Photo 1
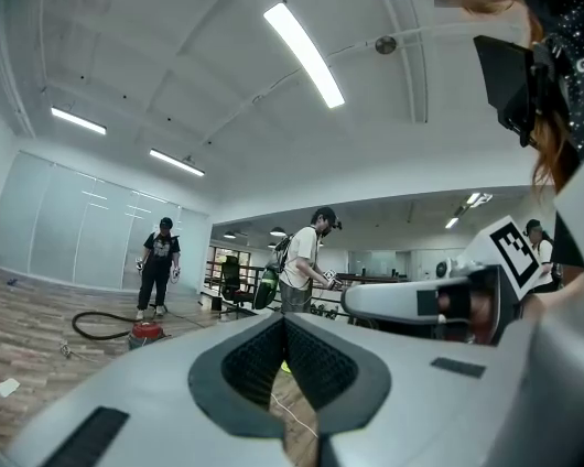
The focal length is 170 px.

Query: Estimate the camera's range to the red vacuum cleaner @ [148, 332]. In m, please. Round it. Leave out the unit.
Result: 1.0
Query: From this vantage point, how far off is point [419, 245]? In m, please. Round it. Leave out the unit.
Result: 5.8
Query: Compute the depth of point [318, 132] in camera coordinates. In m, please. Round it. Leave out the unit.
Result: 3.3
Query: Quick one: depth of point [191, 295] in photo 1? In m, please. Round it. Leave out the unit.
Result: 4.1
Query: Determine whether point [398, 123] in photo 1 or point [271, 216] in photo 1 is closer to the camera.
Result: point [398, 123] in photo 1
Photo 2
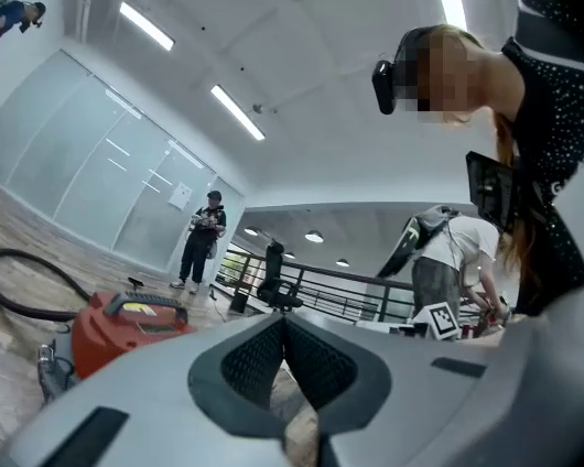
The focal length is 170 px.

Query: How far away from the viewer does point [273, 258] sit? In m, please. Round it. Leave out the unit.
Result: 2.3
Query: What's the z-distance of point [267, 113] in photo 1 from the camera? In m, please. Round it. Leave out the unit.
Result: 2.8
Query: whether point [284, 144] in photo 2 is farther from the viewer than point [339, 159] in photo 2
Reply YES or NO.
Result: YES
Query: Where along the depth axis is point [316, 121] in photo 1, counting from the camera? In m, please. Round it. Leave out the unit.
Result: 3.0
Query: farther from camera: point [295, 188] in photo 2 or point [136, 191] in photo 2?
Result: point [295, 188] in photo 2
